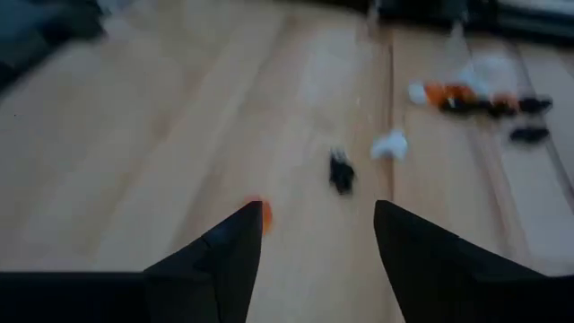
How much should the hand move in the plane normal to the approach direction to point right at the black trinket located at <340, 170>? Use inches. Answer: Go 1.0 inches to the right and 1.0 inches down.
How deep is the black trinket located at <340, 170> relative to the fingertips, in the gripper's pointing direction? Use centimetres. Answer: 10.4 centimetres along the approach axis.
